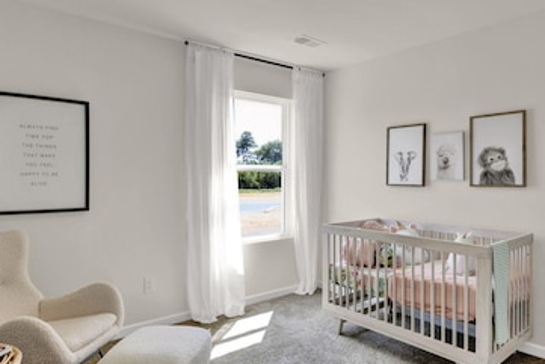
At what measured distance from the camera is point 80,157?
120 inches

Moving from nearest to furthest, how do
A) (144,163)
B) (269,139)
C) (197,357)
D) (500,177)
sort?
(197,357) < (500,177) < (144,163) < (269,139)

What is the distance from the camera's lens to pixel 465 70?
300 centimetres

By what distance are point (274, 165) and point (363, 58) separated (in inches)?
53.4

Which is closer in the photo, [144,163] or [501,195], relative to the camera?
[501,195]

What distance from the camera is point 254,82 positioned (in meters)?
3.91

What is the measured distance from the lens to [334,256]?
10.5 feet

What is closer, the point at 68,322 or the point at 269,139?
the point at 68,322

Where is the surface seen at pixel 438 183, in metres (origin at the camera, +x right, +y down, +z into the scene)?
(1.37, 0.01, 3.24)

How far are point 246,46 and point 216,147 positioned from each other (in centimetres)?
90

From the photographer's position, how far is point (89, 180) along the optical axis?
310 centimetres

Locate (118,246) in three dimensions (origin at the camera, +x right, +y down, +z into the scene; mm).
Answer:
(-1132, 485, 3228)

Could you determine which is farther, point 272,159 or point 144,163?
point 272,159

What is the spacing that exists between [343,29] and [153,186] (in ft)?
6.28

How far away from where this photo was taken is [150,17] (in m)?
2.99

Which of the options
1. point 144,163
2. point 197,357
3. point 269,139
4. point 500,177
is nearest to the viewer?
point 197,357

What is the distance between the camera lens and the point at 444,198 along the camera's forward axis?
126 inches

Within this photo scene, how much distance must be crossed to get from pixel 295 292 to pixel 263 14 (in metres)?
2.71

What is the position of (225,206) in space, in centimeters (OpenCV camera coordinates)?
(-38, 21, 361)

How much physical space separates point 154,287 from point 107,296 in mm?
822

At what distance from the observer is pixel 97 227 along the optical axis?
10.3ft

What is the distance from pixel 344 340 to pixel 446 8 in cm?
244

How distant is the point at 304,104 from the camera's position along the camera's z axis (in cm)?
413
